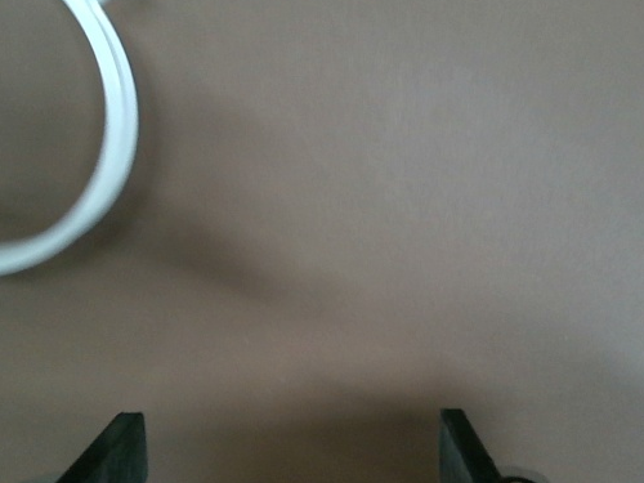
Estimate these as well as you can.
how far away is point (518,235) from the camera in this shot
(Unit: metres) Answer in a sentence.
The depth is 0.284m.
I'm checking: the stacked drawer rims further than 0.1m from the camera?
I can't tell, because I don't see any stacked drawer rims.
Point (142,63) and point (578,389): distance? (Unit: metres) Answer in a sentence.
It's about 0.319m.
